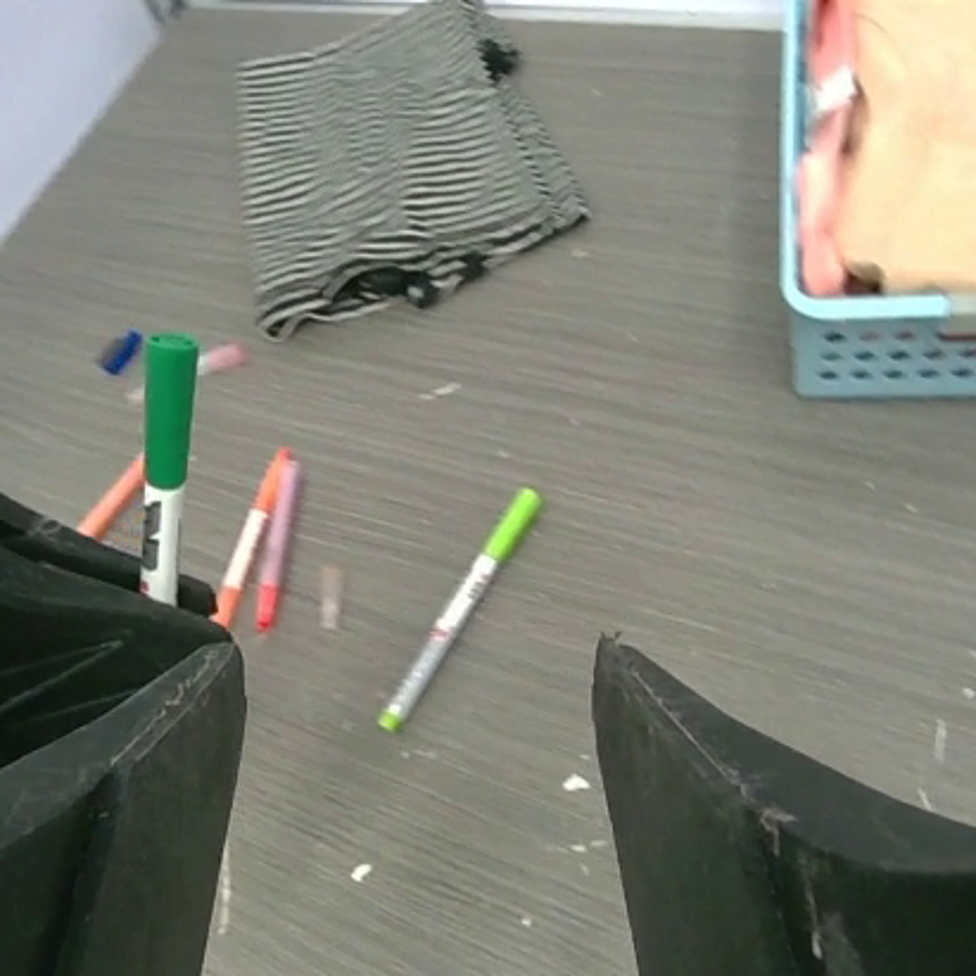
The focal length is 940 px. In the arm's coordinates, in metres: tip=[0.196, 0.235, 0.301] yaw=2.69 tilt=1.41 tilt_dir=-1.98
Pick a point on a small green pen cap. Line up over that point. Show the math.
Small green pen cap: at (169, 352)
Going straight down, the gripper lands at: (610, 929)
Gap right in the image ~ -0.060 m
Gap up in the image ~ 0.087 m
Image right, in the arm's axes = (cos(yaw), sin(yaw)) = (cos(2.69), sin(2.69)) = (-0.900, 0.436)
Image up, in the arm's axes = (-sin(yaw), cos(yaw)) = (-0.436, -0.900)
Move = gap right * image right + gap up * image up = -0.060 * (-0.900, 0.436) + 0.087 * (-0.436, -0.900) = (0.016, -0.104) m
Target = tip + move = (0.196, 0.235) + (0.016, -0.104) = (0.212, 0.131) m
Length of the move = sqrt(0.016**2 + (-0.104)**2) = 0.105 m
Lined up before the move (within 0.02 m)? 0.105 >= 0.02, so no
